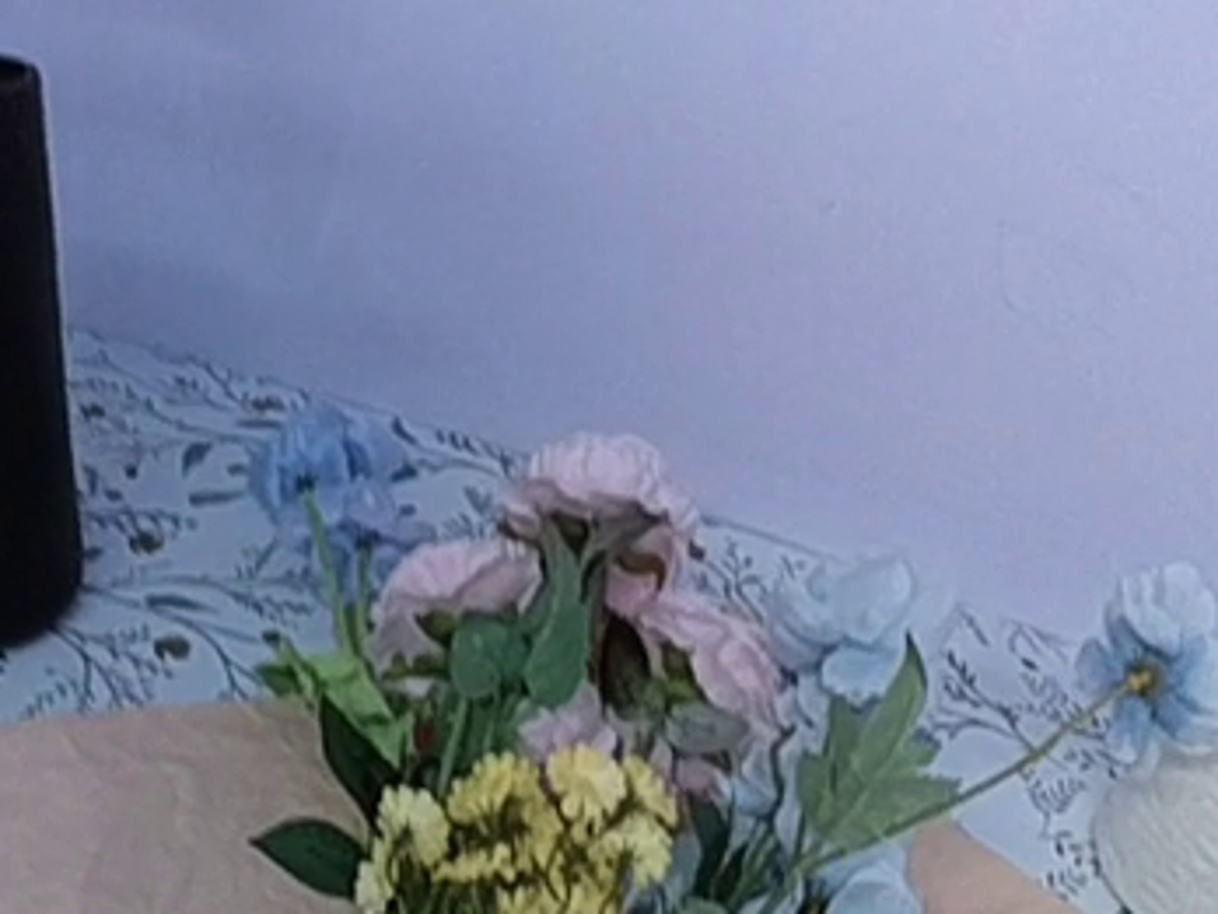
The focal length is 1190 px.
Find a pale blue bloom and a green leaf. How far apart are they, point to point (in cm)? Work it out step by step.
Pale blue bloom: pixel (1163, 646), depth ≈ 32.8 cm
Green leaf: pixel (316, 852), depth ≈ 33.5 cm
Offset across the image ≈ 26.5 cm
Depth offset = 33.5 - 32.8 = 0.7 cm
Straight-line distance = sqrt(offset across the image^2 + depth offset^2) = sqrt(26.5^2 + 0.7^2) = 26.5 cm
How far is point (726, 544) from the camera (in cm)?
58.1
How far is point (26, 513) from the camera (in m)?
0.415
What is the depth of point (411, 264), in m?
0.595
